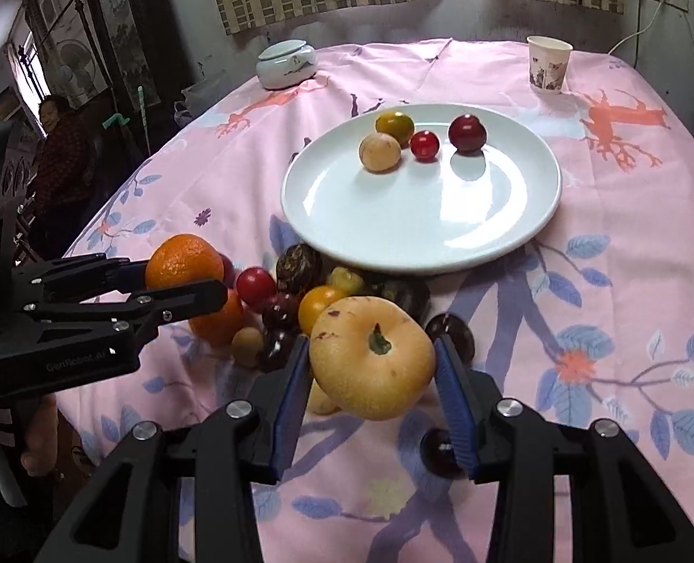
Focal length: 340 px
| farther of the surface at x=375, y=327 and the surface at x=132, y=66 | the surface at x=132, y=66 |
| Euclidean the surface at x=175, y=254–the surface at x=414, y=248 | 17 centimeters |
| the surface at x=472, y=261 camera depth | 20 centimeters |
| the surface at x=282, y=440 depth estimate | 8 centimeters |
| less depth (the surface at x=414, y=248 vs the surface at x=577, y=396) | the surface at x=577, y=396 |
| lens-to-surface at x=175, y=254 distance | 16 centimeters |
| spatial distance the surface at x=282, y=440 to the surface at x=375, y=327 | 5 centimeters |
